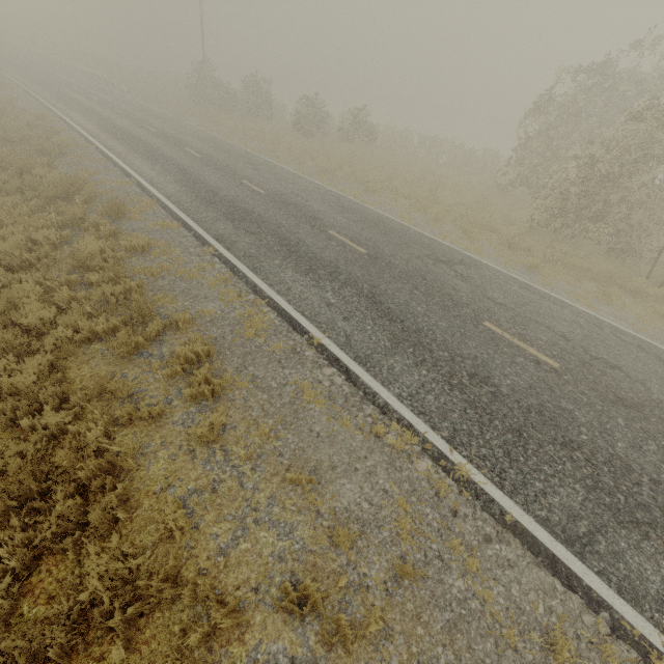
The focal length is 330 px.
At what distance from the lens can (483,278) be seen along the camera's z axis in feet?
32.7

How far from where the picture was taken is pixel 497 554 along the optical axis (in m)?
4.23

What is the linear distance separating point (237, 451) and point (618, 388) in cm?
742

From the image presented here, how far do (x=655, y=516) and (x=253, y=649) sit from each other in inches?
218

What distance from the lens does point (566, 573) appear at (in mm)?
4078

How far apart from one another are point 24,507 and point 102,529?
95cm

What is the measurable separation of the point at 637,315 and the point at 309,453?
10.7 metres

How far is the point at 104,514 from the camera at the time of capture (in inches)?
156

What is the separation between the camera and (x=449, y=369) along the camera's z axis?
653 cm

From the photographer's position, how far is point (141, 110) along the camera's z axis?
24750mm

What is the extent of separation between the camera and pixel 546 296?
382 inches

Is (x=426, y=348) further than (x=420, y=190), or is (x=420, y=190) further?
(x=420, y=190)

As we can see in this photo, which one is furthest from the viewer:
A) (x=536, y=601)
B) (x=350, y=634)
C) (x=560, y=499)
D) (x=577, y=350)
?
(x=577, y=350)

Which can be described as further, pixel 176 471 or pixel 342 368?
pixel 342 368

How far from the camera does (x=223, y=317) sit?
727 cm

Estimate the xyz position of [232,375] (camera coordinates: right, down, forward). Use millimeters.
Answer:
(-1798, 781, 6023)

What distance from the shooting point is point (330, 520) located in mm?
4305

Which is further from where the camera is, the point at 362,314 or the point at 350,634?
the point at 362,314

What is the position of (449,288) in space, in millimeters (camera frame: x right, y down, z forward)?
(3214, -1175, 9062)

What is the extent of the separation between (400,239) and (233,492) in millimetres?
9641

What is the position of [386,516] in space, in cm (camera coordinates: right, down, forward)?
(73, 246, 444)

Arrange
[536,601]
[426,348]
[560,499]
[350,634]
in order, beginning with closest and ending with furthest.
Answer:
[350,634] < [536,601] < [560,499] < [426,348]
